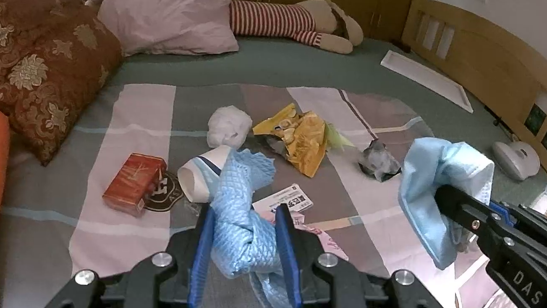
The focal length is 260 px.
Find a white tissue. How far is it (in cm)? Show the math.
Pixel: (229, 126)
Edge pixels: (208, 126), (251, 127)
Apparent size = √((251 − 208)² + (127 − 126)²) = 43 px
True size ≈ 7.0 cm
Distance from the camera = focal length × true size ÷ apparent size = 260 × 7.0 ÷ 43 = 42.3 cm
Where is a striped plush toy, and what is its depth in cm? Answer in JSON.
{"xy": [317, 23], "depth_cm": 100.0}
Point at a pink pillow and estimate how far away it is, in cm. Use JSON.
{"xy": [154, 12], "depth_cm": 71.8}
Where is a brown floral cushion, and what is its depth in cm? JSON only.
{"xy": [35, 52], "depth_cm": 32.8}
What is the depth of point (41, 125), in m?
0.334
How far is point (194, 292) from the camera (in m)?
0.064
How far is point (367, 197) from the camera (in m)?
0.382
